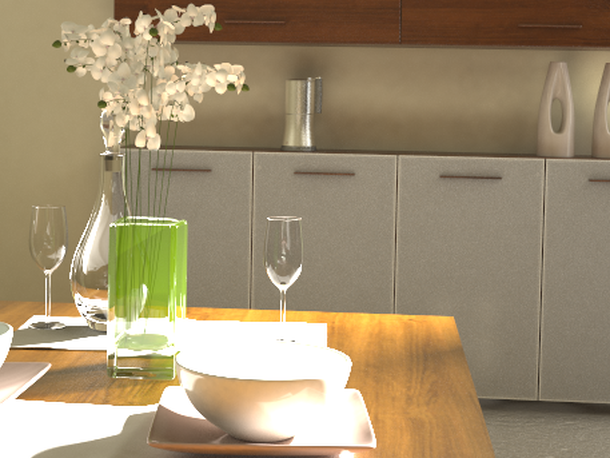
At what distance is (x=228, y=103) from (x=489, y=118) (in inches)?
43.8

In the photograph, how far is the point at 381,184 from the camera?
4.73 meters

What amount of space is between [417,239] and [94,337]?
8.80ft

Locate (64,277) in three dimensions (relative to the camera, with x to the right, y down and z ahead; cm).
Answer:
(-106, 21, 522)

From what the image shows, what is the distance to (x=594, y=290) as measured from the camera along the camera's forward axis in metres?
4.72

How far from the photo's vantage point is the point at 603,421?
4.70 metres

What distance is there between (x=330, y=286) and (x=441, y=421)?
3.08 metres

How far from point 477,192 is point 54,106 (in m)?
1.87

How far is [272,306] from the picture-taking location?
4.82m

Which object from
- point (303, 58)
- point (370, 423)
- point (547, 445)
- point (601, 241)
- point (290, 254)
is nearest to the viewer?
point (370, 423)

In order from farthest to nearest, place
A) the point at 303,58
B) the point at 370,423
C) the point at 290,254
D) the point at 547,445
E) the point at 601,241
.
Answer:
the point at 303,58 > the point at 601,241 > the point at 547,445 > the point at 290,254 > the point at 370,423

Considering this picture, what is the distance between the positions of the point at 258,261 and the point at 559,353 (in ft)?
4.12

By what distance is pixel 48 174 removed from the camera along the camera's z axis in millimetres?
5171

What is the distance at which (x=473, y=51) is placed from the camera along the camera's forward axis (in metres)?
4.99

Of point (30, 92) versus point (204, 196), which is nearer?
point (204, 196)

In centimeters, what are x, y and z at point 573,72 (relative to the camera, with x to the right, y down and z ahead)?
(113, -66, 497)

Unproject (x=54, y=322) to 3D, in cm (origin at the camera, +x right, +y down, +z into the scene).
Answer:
(-49, 18, 230)

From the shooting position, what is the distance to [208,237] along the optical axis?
15.8 feet

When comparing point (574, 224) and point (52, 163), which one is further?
point (52, 163)

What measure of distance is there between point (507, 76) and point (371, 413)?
345 centimetres

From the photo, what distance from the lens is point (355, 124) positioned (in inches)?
199

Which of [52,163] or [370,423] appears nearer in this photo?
[370,423]

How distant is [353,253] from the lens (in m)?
4.77
